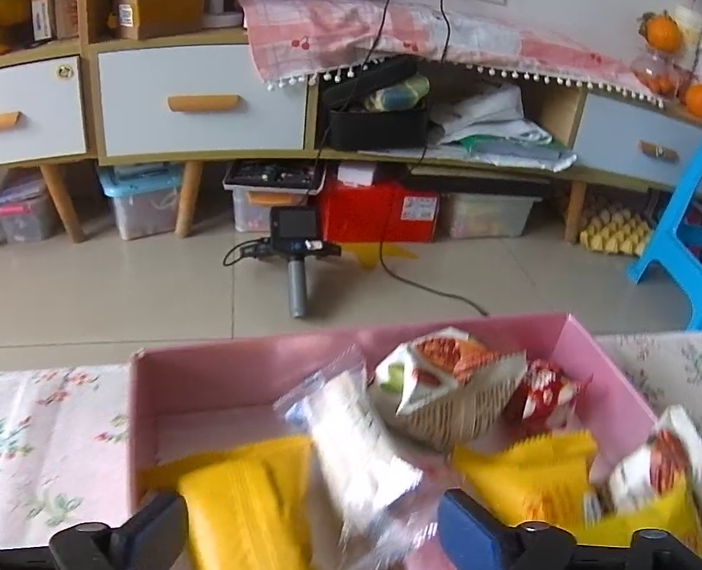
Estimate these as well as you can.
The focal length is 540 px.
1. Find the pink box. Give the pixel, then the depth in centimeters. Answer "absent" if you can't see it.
column 587, row 342, 29.5 cm
